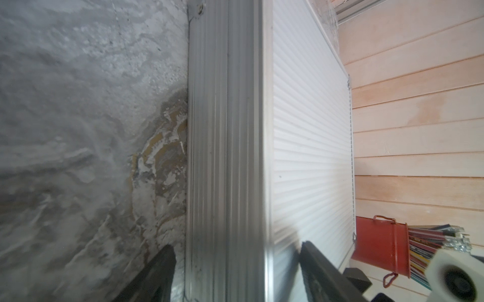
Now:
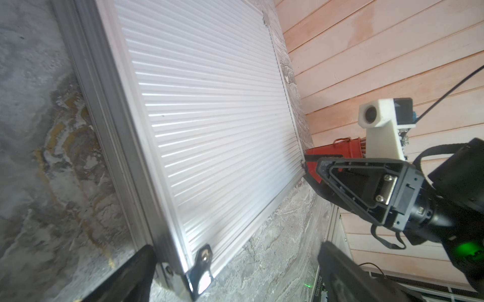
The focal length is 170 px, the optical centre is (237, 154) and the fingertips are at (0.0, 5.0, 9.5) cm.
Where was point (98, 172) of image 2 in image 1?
[172, 191]
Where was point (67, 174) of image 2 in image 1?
[148, 186]
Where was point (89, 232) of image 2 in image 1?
[145, 256]
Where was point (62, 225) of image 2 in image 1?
[127, 241]
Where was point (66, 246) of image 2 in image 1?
[122, 266]
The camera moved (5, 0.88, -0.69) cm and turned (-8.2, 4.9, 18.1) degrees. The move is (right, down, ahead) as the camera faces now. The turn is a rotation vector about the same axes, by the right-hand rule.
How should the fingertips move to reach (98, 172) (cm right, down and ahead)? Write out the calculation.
Match in image 1: (172, 191)
Lens distortion: small
Corrected for the turn = (172, 191) rotated by (8.2, -4.9, -18.1) degrees = (168, 188)
Disparity in x = 168 - 98 = 70 px
Pixels from centre = 168 - 237 = -69 px
Depth = (focal length · move right - pixels from centre · move ahead) / disparity = (170 · 5 - (-69) · (-0.69)) / 70 = (850 - 47.61) / 70 = 802.39 / 70 = 11.5 cm
Right of the camera ≈ -9.5 cm
Down from the camera ≈ 1.1 cm
From the fingertips = (right, down, depth) - fingertips = (-9.5, 1.1, 11.5) - (0.0, 5.0, 9.5) = (-9.5, -3.9, 2.0) cm
Between the fingers? no
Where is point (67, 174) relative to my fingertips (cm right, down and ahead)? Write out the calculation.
Match in image 1: (148, 186)
Lens distortion: small
Corrected for the turn = (148, 186) rotated by (8.2, -4.9, -18.1) degrees = (143, 191)
Disparity in x = 143 - 67 = 76 px
Pixels from centre = 143 - 237 = -94 px
Depth = (focal length · move right - pixels from centre · move ahead) / disparity = (170 · 5 - (-94) · (-0.69)) / 76 = (850 - 64.86) / 76 = 785.14 / 76 = 10.3 cm
Right of the camera = (x - centre x) · depth / focal length = (67 - 237) · 10.3 / 170 = -10.3 cm
Down from the camera = (y - centre y) · depth / focal length = (174 - 154) · 10.3 / 170 = 1.2 cm
From the fingertips = (right, down, depth) - fingertips = (-10.3, 1.2, 10.3) - (0.0, 5.0, 9.5) = (-10.3, -3.8, 0.8) cm
Between the fingers? no
